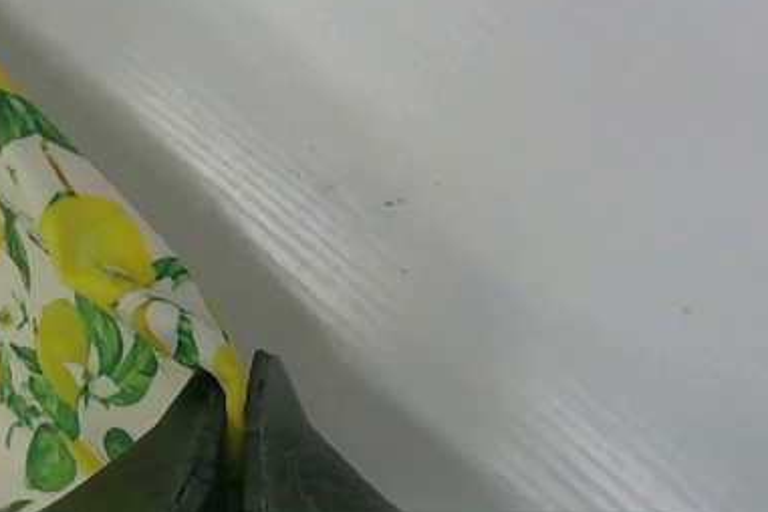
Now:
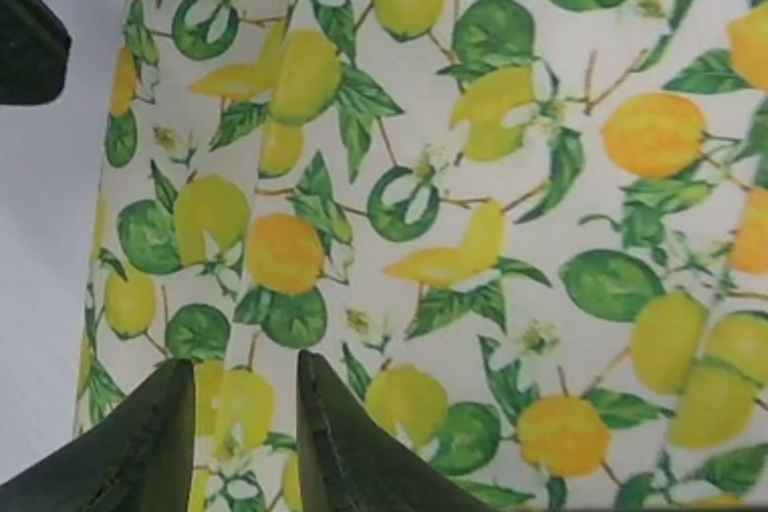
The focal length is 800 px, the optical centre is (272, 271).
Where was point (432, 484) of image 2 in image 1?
on the gripper
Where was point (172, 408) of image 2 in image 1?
on the gripper
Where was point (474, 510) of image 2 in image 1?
on the gripper
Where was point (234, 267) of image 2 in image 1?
out of view
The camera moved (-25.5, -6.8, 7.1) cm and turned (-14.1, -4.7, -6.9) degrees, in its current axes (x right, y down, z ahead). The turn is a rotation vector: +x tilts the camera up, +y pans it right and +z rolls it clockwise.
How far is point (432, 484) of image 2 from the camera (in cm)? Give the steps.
Same point in image 1: it moves with the camera, so can't triangulate
Depth ≈ 8.6 cm
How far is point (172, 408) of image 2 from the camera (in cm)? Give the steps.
Same point in image 1: it moves with the camera, so can't triangulate
Depth ≈ 11.8 cm
